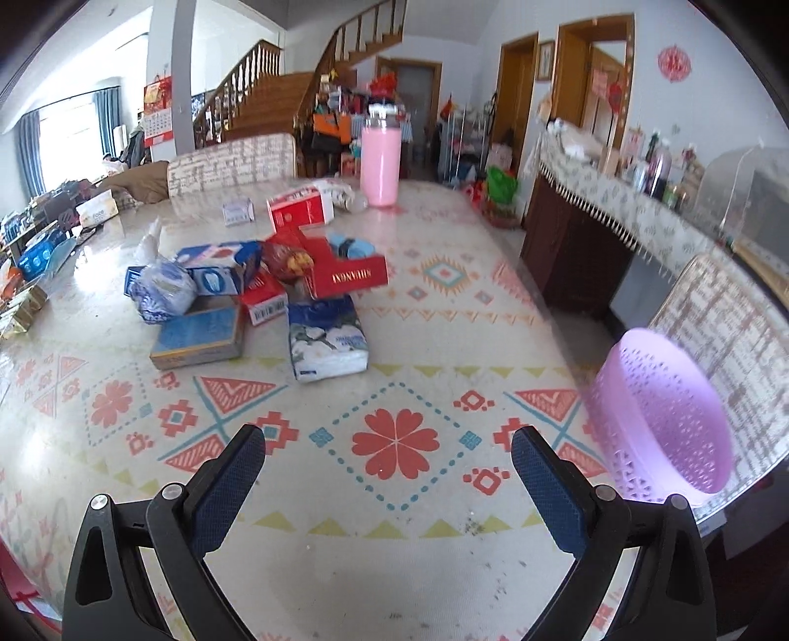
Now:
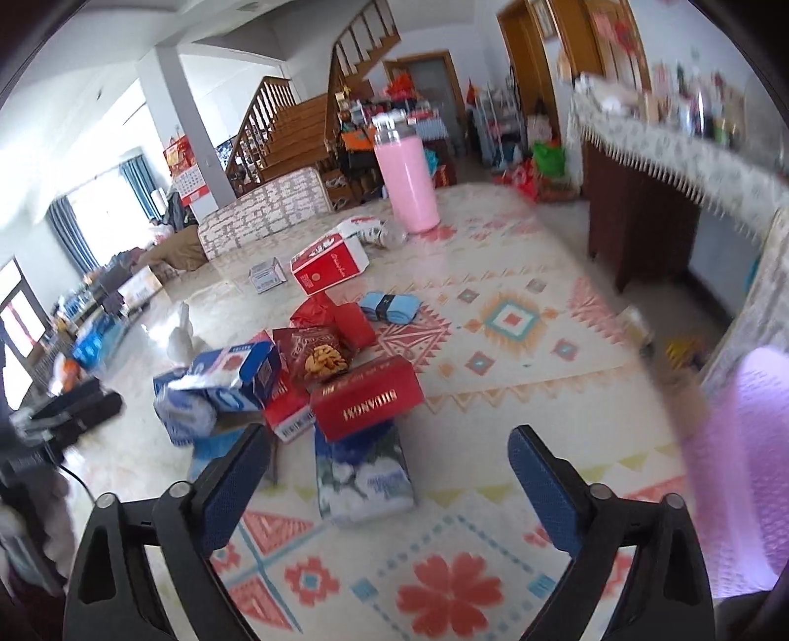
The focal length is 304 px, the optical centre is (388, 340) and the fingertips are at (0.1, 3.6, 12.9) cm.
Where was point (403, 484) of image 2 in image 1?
[363, 344]
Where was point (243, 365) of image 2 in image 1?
[236, 254]
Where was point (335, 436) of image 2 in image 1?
[322, 293]
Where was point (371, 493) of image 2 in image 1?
[339, 346]
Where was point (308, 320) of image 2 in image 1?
[283, 242]
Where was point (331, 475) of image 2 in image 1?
[304, 334]
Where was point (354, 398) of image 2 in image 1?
[342, 268]
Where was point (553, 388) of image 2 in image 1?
[471, 316]
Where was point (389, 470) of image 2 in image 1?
[353, 333]
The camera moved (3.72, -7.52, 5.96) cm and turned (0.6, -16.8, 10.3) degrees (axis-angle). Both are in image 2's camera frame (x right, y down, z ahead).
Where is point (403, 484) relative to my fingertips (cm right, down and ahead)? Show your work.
Same point in image 1: (363, 344)
Lens distortion: too large to triangulate
Estimated depth: about 15.0 cm
Right of the camera: about 0.8 cm
Down from the camera: about 7.7 cm
From the fingertips = (right, down, depth) - fingertips = (0.8, 7.7, 15.0) - (0.1, 3.6, 12.9) = (0.7, 4.1, 2.1) cm
Between the fingers? no
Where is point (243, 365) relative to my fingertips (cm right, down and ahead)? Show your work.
Same point in image 1: (236, 254)
Lens distortion: too large to triangulate
Estimated depth: about 21.0 cm
Right of the camera: about -11.0 cm
Down from the camera: about 1.9 cm
From the fingertips = (right, down, depth) - fingertips = (-11.0, 1.9, 21.0) - (0.1, 3.6, 12.9) = (-11.1, -1.7, 8.1) cm
Between the fingers? no
